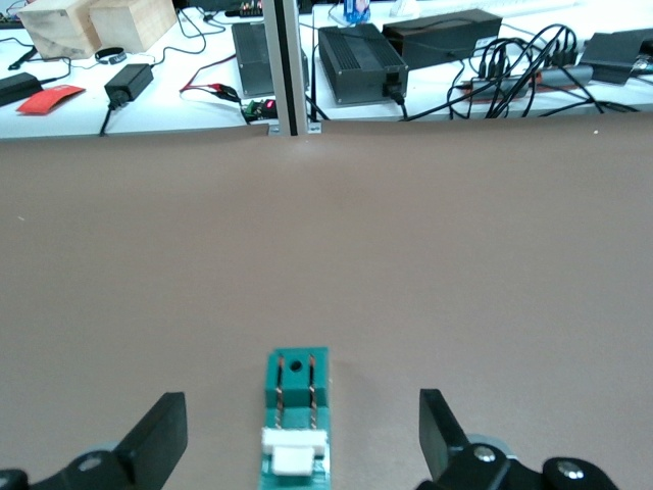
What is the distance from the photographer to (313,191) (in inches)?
18.80

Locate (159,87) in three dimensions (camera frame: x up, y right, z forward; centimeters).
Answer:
(30.1, -31.6, 73.0)

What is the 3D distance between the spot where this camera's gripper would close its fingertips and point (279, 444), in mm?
90

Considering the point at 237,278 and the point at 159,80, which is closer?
the point at 237,278

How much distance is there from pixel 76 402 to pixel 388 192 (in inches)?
14.35

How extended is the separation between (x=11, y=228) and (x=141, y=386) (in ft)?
0.972

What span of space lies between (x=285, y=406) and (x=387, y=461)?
7.8 centimetres

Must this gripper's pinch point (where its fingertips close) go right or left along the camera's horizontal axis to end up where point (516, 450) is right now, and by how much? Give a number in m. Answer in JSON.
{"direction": "right", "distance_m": 0.136}

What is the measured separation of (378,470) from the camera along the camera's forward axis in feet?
0.850

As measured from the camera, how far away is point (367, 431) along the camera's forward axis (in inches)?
10.90

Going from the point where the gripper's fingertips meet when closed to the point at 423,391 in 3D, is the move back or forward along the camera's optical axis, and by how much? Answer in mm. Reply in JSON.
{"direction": "back", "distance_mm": 20}

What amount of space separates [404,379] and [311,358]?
3.22 inches

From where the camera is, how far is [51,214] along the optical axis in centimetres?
46.9

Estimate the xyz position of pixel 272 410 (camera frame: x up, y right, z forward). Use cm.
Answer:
(-10.6, -3.7, 26.0)

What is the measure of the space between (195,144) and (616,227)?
0.536 metres

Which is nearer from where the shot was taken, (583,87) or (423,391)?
(423,391)

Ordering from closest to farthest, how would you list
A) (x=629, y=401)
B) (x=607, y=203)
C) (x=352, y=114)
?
1. (x=629, y=401)
2. (x=607, y=203)
3. (x=352, y=114)

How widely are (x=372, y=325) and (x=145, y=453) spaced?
0.241 metres

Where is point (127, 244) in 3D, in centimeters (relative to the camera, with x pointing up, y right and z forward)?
(0.5, -22.0, 42.7)

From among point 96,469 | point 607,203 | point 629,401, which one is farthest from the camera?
point 607,203

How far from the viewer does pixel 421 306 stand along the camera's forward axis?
1.153 feet

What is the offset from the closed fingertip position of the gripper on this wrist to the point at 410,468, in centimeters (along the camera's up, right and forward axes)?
(-8.2, 6.4, 9.5)

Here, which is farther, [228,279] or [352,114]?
[352,114]

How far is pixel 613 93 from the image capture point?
2.111ft

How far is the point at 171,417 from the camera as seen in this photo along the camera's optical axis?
138 mm

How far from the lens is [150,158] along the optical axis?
0.548 m

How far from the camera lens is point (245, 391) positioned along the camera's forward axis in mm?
302
